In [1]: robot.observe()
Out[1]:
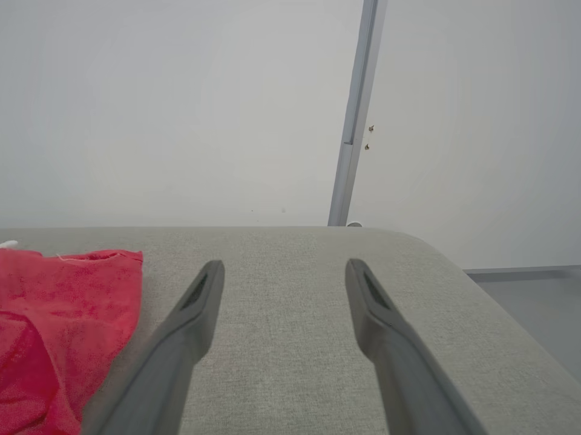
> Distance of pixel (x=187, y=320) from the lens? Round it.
approximately 8 cm
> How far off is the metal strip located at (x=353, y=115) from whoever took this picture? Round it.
approximately 64 cm
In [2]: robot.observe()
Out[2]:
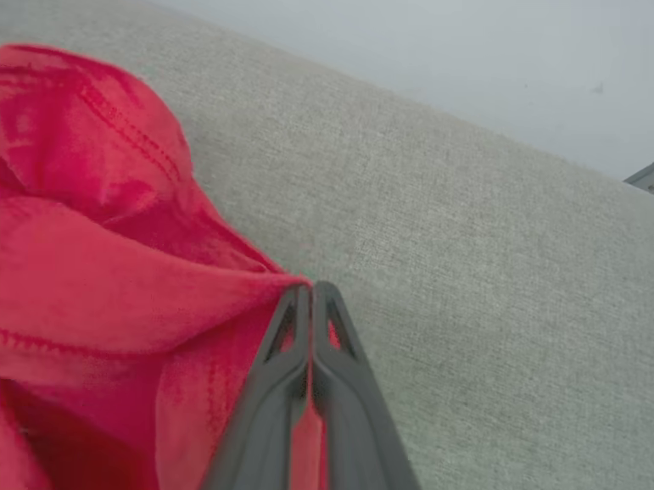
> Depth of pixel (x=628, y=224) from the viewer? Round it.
approximately 26 cm
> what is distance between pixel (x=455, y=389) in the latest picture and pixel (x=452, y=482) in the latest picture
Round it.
approximately 4 cm
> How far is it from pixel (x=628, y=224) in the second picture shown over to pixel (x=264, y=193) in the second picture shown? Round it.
approximately 22 cm
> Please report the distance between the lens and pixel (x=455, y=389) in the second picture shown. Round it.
approximately 19 cm
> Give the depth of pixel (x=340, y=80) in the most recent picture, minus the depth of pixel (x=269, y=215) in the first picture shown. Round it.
-37 cm
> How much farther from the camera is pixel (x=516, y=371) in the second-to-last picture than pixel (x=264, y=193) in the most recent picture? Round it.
4 cm
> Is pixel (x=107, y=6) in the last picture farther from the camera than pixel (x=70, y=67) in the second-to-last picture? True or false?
false
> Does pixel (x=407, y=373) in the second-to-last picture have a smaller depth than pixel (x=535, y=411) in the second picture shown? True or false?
true
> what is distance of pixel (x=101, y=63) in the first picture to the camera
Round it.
approximately 47 cm
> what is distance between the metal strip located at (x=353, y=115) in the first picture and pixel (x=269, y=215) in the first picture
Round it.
approximately 27 cm
